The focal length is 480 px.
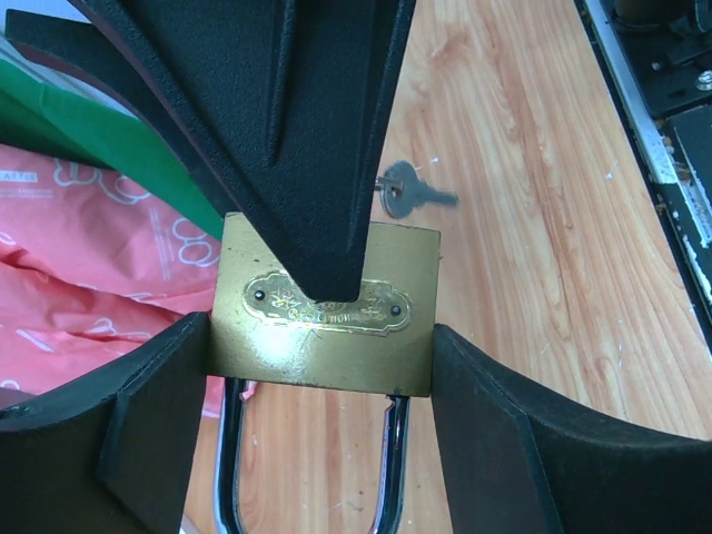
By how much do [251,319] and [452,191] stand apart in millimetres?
325

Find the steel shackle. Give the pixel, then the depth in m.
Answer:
[225, 468], 0.133 m

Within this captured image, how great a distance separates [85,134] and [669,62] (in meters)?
0.406

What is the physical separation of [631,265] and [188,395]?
1.033 feet

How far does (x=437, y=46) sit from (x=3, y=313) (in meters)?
0.460

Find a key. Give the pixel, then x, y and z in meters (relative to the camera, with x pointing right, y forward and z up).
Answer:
(404, 193), at (0.044, 0.457, 0.070)

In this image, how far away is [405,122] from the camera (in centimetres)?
49.2

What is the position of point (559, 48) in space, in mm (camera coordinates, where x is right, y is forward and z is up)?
(176, 431, 191)

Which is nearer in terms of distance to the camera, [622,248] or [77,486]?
[77,486]

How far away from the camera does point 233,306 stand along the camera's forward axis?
13.8 cm

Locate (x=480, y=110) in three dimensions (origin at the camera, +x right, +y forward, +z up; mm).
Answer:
(113, 449, 143)

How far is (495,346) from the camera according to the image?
0.359 meters

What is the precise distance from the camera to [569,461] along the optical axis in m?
0.064

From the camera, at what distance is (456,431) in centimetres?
11.4

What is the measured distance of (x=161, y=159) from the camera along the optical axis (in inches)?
11.27

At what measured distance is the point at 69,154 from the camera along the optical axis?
281mm

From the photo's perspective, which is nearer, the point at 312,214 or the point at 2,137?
the point at 312,214

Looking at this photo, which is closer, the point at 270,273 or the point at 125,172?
the point at 270,273

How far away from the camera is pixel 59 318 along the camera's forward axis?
1.010ft
